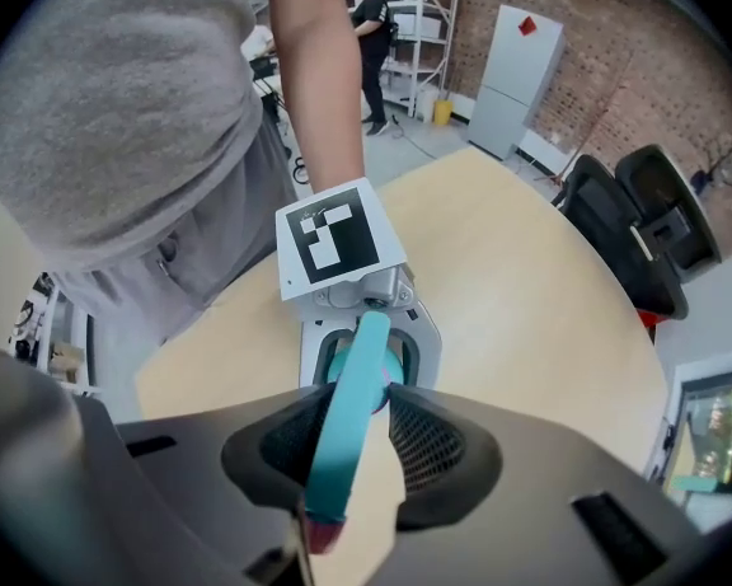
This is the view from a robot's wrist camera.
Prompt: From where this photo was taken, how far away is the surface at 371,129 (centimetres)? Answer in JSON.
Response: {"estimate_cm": 179}

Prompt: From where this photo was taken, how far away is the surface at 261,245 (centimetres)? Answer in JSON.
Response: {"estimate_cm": 30}

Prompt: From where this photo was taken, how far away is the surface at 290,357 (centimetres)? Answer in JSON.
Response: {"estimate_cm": 25}

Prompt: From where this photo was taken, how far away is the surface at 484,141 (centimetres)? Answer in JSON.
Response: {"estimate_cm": 161}

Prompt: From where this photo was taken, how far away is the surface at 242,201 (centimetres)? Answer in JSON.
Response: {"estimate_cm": 23}

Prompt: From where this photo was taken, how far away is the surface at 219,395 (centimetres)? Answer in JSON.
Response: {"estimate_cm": 23}

